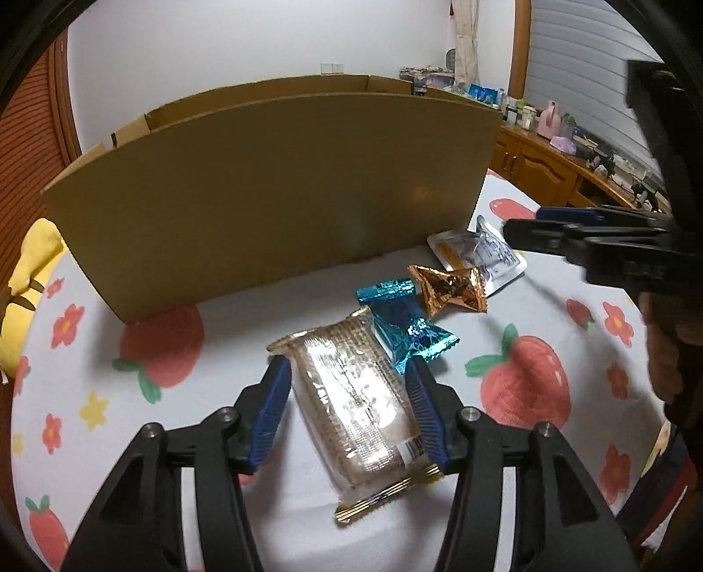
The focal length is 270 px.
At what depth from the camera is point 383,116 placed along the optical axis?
4.73 inches

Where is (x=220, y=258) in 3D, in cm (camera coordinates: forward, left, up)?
(15.2, 7.9, 2.1)

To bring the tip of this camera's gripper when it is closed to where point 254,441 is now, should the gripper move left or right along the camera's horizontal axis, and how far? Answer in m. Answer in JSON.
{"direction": "left", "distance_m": 0.028}

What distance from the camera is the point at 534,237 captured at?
4.67 inches

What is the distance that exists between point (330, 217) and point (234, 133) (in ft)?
0.257

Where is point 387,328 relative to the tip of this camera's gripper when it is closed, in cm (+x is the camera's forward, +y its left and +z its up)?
(2.1, -2.2, 1.4)

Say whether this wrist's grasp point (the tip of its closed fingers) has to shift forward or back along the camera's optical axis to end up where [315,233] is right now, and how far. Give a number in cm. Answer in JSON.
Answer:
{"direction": "forward", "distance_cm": 3.7}

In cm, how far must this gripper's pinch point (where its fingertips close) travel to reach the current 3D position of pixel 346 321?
2.1

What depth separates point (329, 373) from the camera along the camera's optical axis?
117 mm

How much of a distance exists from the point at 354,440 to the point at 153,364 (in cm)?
13.4

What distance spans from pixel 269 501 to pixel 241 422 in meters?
0.061

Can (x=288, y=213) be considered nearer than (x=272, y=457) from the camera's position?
No

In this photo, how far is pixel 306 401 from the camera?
115 millimetres

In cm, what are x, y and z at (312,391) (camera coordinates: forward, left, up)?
(11.3, 1.6, -4.4)

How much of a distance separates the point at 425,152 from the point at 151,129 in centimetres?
31.9

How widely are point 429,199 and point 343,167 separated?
0.245ft

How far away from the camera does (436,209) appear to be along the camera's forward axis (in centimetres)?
19.1

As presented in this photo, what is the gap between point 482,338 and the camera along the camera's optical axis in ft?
0.523

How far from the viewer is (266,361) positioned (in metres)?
0.145

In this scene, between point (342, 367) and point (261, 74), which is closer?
point (342, 367)

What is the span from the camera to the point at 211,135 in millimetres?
96

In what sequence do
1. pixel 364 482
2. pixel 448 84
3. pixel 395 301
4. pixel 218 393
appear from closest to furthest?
pixel 364 482, pixel 218 393, pixel 395 301, pixel 448 84

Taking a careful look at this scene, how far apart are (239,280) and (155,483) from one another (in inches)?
5.65

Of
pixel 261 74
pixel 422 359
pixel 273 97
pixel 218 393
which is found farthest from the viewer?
pixel 261 74

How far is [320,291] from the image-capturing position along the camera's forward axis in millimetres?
182

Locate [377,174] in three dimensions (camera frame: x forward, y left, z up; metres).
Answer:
(0.149, -0.017, 0.070)

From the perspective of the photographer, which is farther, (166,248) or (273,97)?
(273,97)
